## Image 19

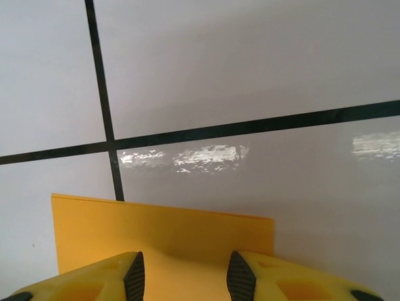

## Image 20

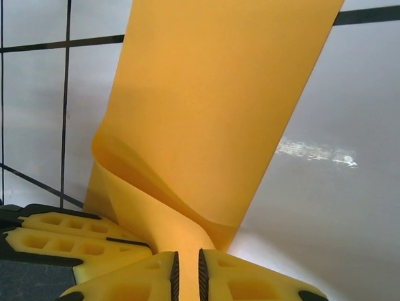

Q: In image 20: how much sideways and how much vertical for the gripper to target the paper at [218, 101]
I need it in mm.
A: right by 12 and up by 47
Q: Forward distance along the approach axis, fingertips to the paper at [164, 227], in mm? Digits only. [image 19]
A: 11
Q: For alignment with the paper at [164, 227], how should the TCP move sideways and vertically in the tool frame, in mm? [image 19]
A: left by 9 and up by 7
